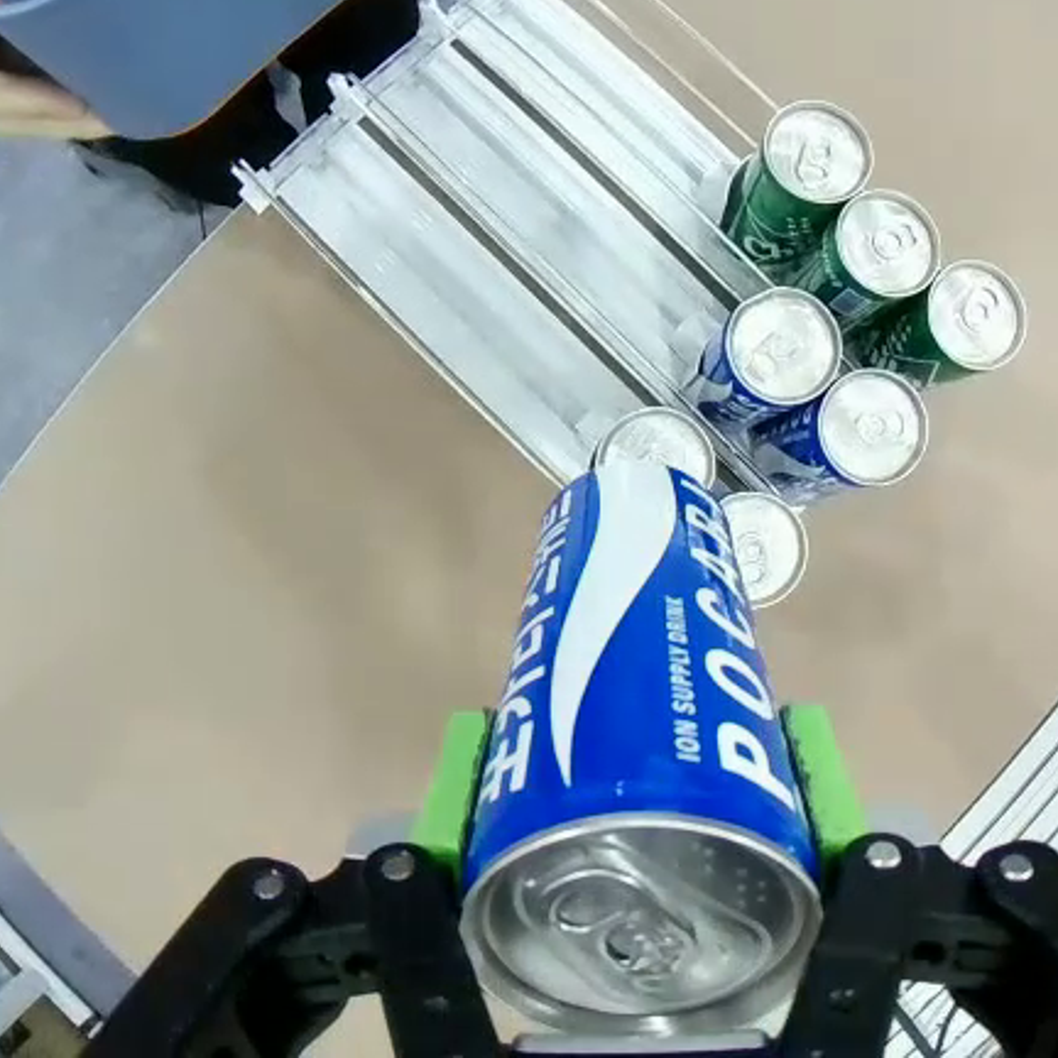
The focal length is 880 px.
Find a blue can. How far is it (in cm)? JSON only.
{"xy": [642, 897], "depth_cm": 10.2}
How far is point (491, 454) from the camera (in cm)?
50.2
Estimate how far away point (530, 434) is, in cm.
49.8
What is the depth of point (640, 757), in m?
0.11
